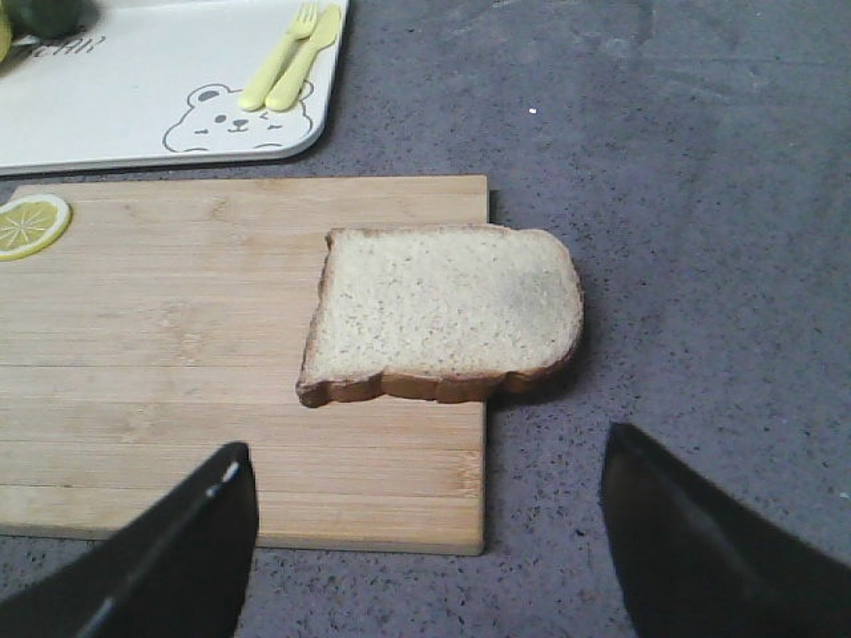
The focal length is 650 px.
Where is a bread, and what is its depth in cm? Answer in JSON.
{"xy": [439, 313], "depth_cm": 32.9}
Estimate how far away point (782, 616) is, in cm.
6.1
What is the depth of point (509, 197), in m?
0.431
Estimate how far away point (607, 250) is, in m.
0.391
